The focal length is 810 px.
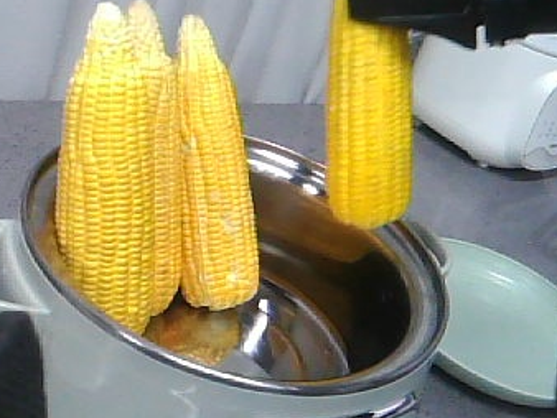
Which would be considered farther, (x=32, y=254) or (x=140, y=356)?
(x=32, y=254)

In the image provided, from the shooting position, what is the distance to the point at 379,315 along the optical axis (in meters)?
0.503

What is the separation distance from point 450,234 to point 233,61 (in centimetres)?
30.8

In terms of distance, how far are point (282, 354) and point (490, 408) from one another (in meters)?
0.183

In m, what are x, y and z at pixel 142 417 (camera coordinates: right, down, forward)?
(-0.059, 0.091, 0.369)

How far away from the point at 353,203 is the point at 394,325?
0.079 metres

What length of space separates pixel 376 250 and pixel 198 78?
0.154m

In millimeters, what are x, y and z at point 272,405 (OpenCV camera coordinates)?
(-2, 85, 363)

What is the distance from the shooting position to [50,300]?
37.2 centimetres

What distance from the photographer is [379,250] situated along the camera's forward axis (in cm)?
51.2

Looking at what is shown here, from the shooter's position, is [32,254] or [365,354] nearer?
[32,254]

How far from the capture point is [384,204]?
0.453m

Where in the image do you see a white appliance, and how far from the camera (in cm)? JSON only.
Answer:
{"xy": [514, 101], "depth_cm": 95.1}

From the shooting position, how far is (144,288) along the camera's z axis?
0.440 metres

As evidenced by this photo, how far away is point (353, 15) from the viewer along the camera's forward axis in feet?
1.379

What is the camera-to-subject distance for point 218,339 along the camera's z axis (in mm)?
521

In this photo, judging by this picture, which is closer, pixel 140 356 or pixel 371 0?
pixel 140 356

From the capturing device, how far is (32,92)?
807 mm
